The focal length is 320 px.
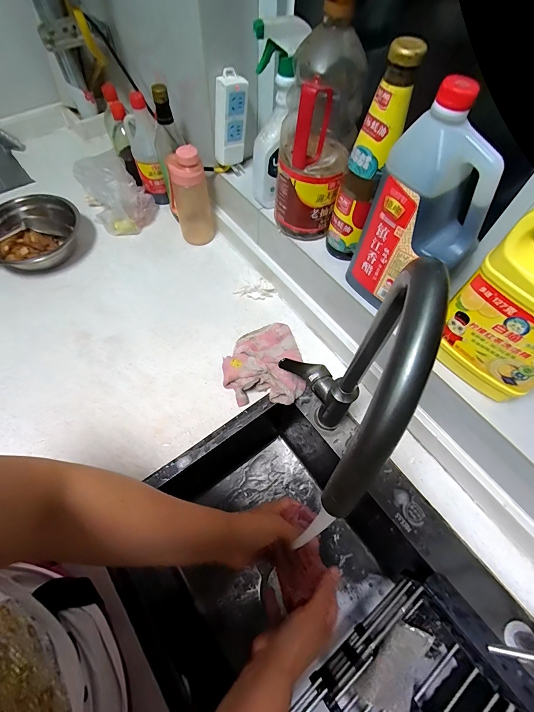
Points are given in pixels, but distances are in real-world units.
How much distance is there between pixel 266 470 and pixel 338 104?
2.185ft

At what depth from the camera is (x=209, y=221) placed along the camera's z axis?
81.2cm

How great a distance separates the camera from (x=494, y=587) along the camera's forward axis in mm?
466

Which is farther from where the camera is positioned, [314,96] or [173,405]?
[173,405]

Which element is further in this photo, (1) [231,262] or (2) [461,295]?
(1) [231,262]

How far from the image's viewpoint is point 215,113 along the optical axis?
62.5 centimetres

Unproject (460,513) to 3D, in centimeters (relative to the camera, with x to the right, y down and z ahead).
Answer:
(30.9, 25.6, 50.7)

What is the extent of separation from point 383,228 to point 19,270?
29.24 inches

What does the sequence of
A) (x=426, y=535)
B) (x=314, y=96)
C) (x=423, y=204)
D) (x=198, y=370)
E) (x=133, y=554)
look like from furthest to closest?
(x=198, y=370), (x=426, y=535), (x=314, y=96), (x=423, y=204), (x=133, y=554)

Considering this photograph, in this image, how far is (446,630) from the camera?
1.602 feet

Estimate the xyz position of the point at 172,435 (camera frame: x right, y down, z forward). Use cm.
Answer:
(-16.4, 13.7, 53.2)

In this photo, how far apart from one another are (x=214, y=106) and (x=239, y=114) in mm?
50

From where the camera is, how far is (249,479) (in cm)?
70.1

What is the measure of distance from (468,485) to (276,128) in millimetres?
675

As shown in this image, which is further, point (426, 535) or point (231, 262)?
point (231, 262)

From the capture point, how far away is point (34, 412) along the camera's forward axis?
21.16 inches

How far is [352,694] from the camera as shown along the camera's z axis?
454 millimetres

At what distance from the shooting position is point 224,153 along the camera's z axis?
2.173 ft

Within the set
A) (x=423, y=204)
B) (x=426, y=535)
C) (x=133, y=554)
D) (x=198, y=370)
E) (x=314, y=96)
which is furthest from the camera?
(x=198, y=370)

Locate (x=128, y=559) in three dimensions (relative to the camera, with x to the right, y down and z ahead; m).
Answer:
(-0.141, 0.206, 0.309)

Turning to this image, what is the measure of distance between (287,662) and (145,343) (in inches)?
20.44

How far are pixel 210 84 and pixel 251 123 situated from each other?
9.8 cm

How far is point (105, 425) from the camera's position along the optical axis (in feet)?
1.759
